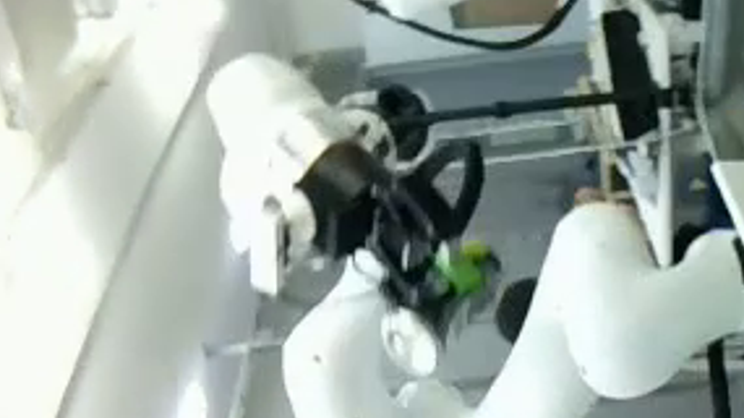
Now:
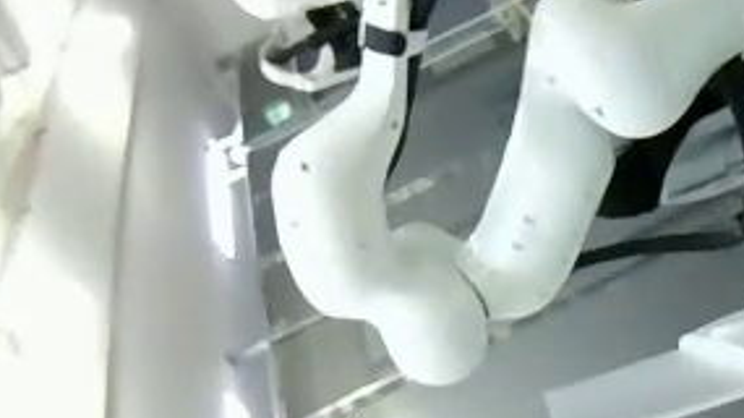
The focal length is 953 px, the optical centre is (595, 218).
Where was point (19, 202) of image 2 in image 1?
[58, 148]
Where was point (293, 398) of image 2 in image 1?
[252, 409]
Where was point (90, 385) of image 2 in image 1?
[67, 339]
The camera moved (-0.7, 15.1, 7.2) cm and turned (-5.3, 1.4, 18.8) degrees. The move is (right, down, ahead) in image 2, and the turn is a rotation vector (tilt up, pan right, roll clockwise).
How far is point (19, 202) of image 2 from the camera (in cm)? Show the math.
In image 1: (58, 148)
Lens distortion: too large to triangulate
Estimated depth ~ 262.5 cm
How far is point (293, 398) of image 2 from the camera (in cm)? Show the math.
In image 1: (252, 409)
Lens distortion: too large to triangulate
Estimated depth ~ 391.0 cm
